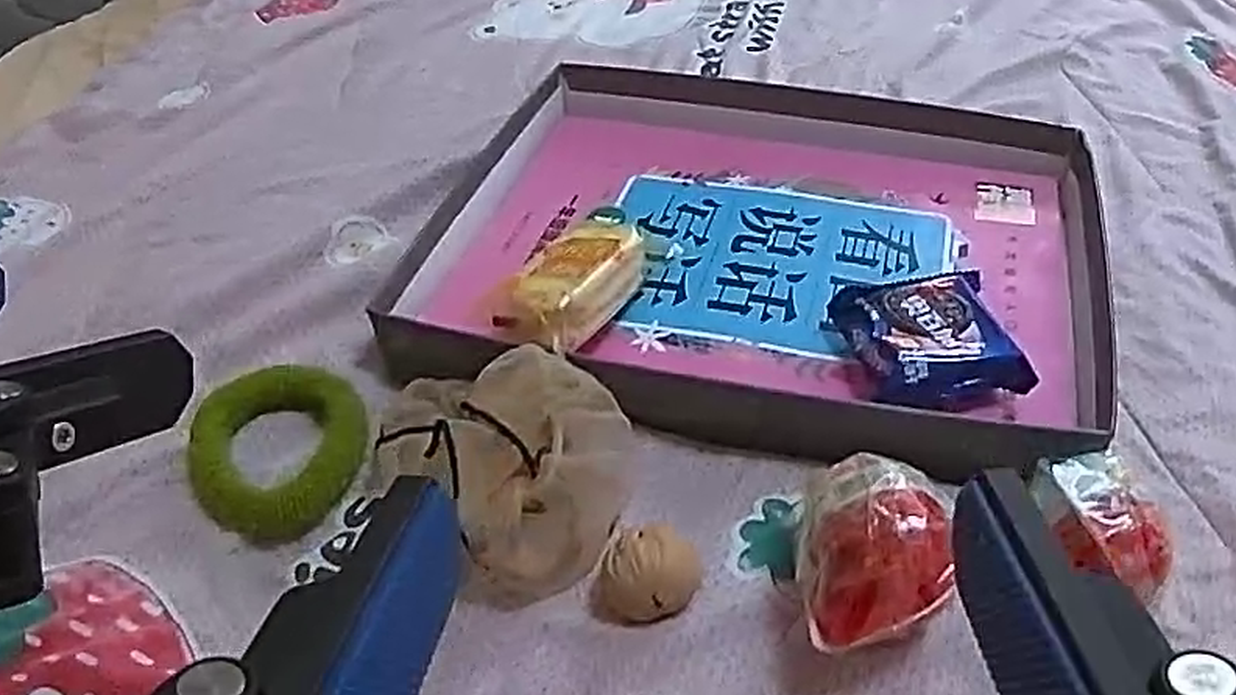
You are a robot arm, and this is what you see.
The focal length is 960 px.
[request] Guess how far the walnut located at <649, 569> is from the lens. [mm]
[reply] approx. 279 millimetres
[request] Camera-to-yellow snack pack located at <577, 279> range, in mm?
[reply] approx. 381 millimetres
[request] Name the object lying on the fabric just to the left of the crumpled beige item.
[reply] a fuzzy green ring
[request] How wide is the walnut located at <649, 569> where the fingers would close on it, in mm?
[reply] approx. 32 millimetres
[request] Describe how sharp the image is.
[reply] slightly soft and grainy
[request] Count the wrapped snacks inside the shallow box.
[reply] There are two wrapped snacks inside the box.
